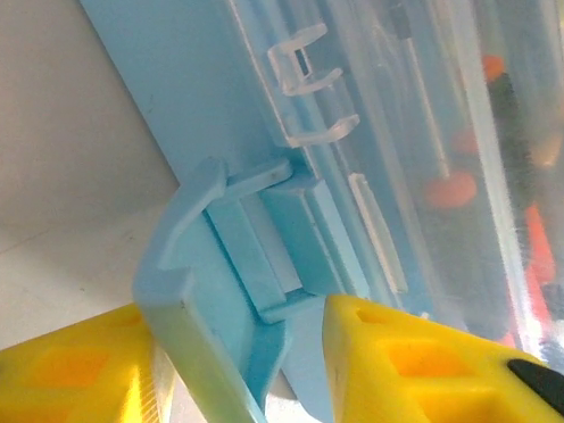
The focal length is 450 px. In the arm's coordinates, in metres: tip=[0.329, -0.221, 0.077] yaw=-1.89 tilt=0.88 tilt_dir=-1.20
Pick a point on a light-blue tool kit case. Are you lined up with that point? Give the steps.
Light-blue tool kit case: pixel (359, 61)
Going straight down, the gripper lands at: (235, 313)
Gap right in the image: about 0.009 m
Gap up in the image: about 0.052 m
Image right, in the arm's axes = (cos(yaw), sin(yaw)) = (cos(-1.89), sin(-1.89)) = (-0.314, -0.949)
Image up, in the arm's axes = (-sin(yaw), cos(yaw)) = (0.949, -0.314)
Move = gap right * image right + gap up * image up = 0.009 * (-0.314, -0.949) + 0.052 * (0.949, -0.314) = (0.047, -0.025) m
Target = tip + move = (0.329, -0.221) + (0.047, -0.025) = (0.376, -0.246) m
Length of the move = sqrt(0.047^2 + (-0.025)^2) = 0.053 m
Lined up (within 0.02 m)? 0.053 >= 0.02, so no
